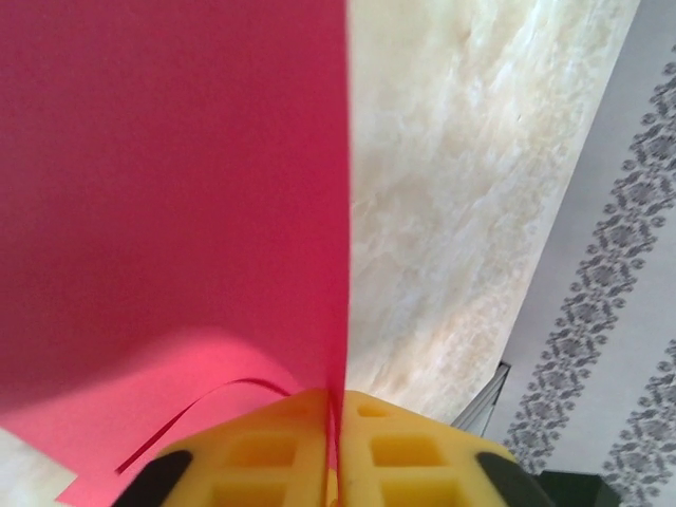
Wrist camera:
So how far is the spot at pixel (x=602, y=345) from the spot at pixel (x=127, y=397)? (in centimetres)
66.9

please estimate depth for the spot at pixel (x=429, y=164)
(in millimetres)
203

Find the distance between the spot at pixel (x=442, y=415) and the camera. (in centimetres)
43.2

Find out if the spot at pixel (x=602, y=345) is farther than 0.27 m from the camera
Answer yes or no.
yes

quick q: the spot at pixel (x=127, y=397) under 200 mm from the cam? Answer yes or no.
yes

